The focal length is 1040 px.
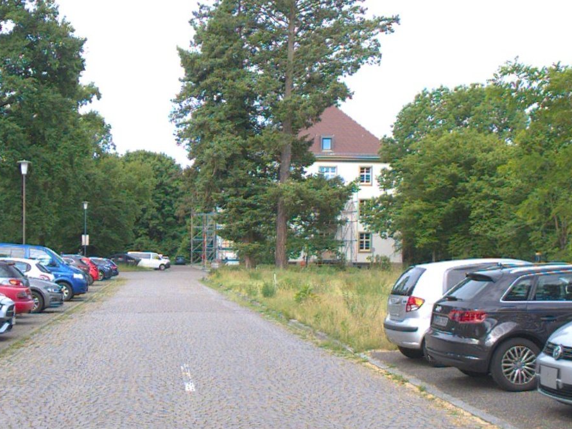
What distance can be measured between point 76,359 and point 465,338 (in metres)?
6.16

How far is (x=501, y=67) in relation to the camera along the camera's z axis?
2006 cm

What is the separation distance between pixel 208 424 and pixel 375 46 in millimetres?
67460

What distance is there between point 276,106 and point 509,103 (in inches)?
2209

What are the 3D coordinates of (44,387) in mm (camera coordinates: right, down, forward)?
(-2965, 2027, 12477)

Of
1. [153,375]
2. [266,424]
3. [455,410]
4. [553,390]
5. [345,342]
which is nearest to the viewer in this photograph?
[266,424]

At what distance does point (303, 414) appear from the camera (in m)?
10.5

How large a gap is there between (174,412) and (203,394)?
132cm

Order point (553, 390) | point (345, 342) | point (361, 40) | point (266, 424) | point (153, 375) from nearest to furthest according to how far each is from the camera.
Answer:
point (266, 424) < point (553, 390) < point (153, 375) < point (345, 342) < point (361, 40)

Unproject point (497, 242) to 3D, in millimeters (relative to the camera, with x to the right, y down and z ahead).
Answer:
(15512, 1991, 78519)

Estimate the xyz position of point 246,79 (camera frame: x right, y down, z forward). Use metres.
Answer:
(-2.94, -9.55, 77.89)

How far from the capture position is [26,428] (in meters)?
9.40

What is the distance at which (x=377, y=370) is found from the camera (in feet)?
51.5

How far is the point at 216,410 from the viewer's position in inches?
416

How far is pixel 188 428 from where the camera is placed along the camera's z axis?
936 centimetres

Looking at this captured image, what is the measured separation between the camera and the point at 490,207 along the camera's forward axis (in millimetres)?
79529

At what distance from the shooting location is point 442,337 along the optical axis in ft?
42.6

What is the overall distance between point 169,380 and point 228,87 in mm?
63748

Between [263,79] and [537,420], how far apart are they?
65517 mm

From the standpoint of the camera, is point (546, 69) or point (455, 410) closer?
point (455, 410)

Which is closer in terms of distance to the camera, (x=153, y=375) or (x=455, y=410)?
(x=455, y=410)

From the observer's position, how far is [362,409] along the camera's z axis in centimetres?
1106

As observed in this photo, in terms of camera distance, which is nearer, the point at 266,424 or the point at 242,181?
the point at 266,424
